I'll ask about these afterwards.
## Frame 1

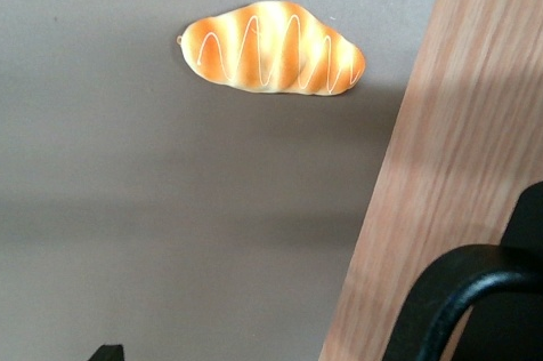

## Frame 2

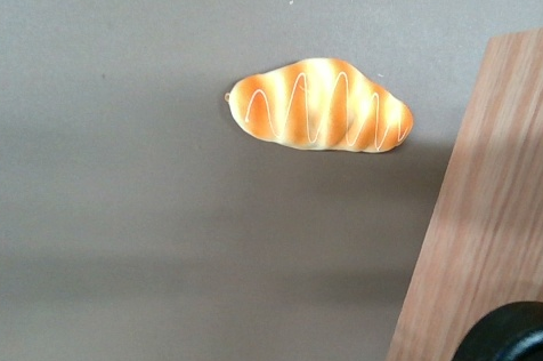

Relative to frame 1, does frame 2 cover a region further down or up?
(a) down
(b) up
(b)
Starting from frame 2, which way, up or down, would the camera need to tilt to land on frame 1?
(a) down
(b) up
(a)
